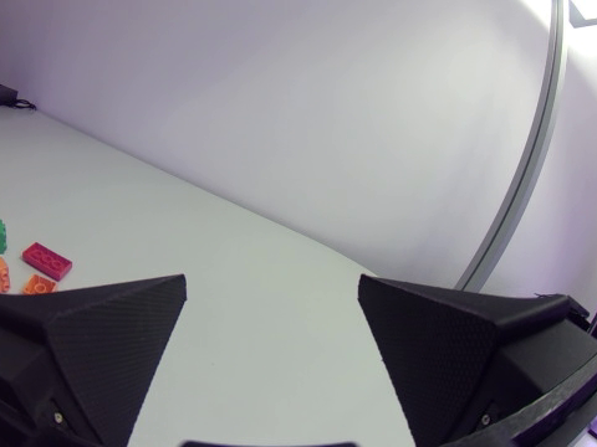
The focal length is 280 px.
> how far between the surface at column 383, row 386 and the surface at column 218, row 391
23.8 centimeters
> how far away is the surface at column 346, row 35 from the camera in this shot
64.7 centimeters
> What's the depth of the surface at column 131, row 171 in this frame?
62.5 centimeters
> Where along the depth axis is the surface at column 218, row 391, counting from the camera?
23.7 centimeters
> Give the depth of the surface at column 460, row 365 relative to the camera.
5.3 centimeters
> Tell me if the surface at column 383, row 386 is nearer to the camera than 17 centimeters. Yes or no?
no
